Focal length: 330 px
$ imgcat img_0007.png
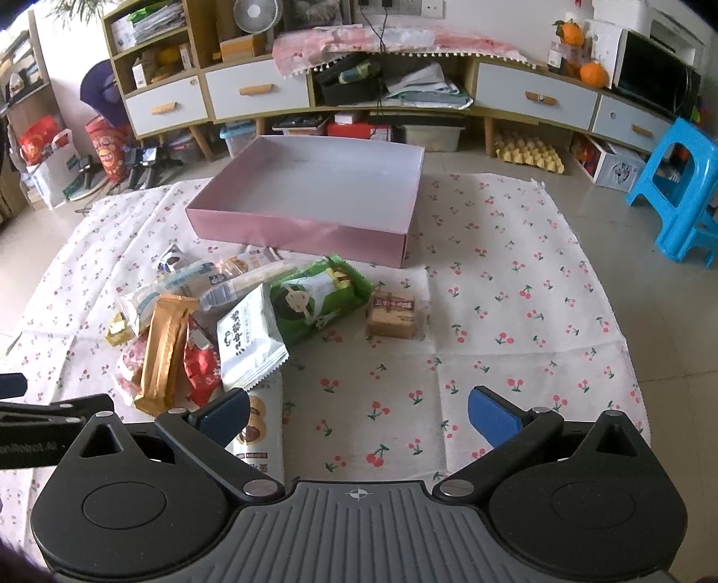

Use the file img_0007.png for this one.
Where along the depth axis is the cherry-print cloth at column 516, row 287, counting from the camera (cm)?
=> ~30.4 centimeters
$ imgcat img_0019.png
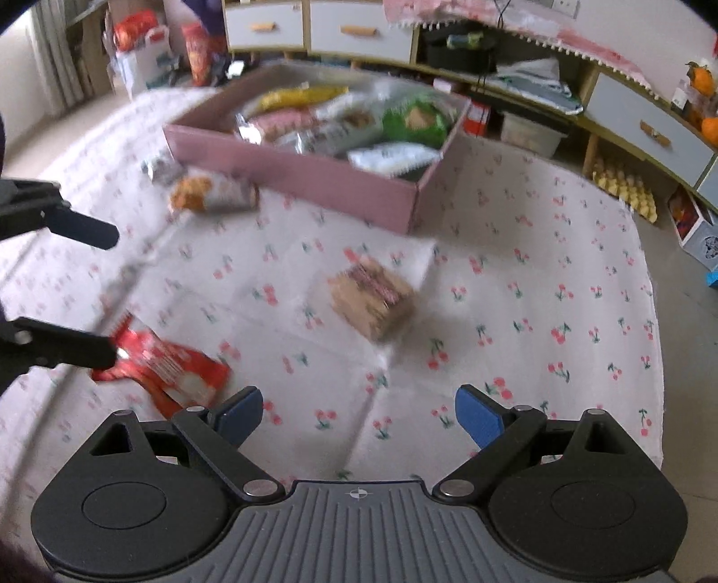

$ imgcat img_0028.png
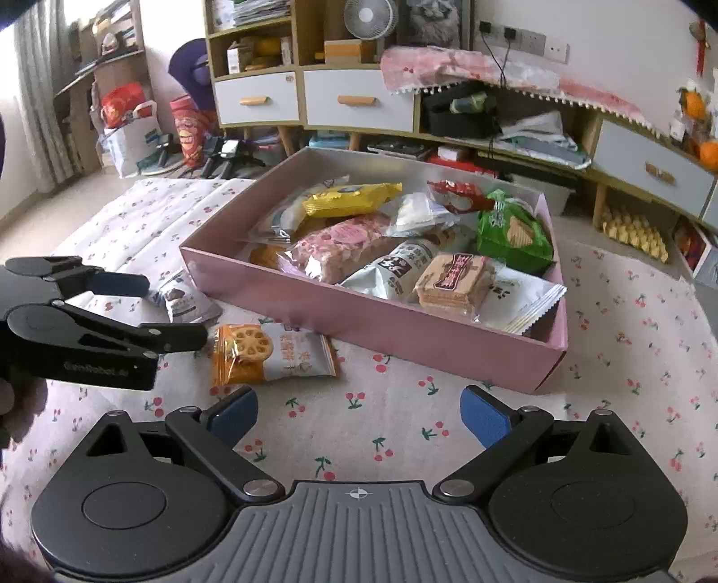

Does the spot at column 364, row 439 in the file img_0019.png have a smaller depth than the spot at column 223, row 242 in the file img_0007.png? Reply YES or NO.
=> YES
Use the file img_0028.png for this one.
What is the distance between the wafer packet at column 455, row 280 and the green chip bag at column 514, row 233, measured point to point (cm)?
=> ~6.8 centimeters
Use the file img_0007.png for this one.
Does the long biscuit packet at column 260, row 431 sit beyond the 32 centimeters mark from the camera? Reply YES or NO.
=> NO
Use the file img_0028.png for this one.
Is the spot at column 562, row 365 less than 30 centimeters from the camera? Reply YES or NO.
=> YES
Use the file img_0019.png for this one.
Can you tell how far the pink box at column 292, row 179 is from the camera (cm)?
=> ~23.2 centimeters
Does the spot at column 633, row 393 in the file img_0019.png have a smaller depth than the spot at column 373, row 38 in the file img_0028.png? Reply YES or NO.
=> YES
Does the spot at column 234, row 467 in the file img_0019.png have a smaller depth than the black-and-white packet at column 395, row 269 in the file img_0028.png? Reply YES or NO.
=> YES
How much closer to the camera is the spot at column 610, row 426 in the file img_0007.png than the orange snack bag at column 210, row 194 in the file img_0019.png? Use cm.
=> 16.3 centimeters
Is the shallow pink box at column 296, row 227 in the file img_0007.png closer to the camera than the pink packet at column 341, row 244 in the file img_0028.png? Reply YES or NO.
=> NO
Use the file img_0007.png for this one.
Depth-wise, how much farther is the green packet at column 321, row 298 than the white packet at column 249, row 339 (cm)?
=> ~4.0 centimeters
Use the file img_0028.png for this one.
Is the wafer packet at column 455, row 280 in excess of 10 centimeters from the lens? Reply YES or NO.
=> YES
